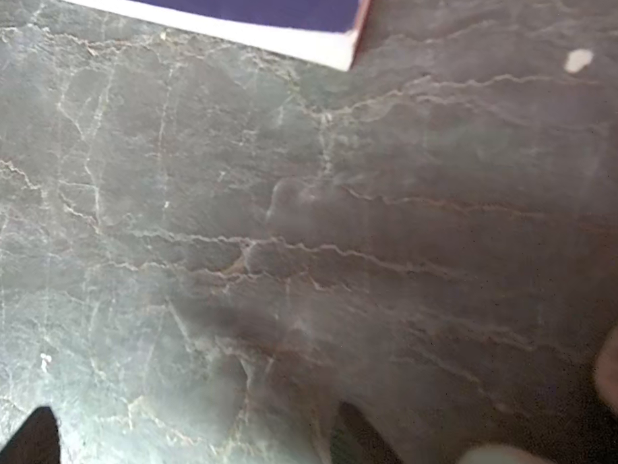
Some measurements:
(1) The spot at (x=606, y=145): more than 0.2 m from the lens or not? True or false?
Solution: False
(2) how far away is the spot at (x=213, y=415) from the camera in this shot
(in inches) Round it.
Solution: The spot at (x=213, y=415) sits about 6 in away.
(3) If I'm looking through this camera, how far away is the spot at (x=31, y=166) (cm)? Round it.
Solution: Its depth is about 15 cm.
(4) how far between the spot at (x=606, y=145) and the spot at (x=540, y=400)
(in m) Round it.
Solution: Approximately 0.07 m.
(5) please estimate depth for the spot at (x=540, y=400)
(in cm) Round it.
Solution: About 14 cm from the camera.
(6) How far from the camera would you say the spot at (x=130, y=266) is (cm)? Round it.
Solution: The depth is 14 cm.
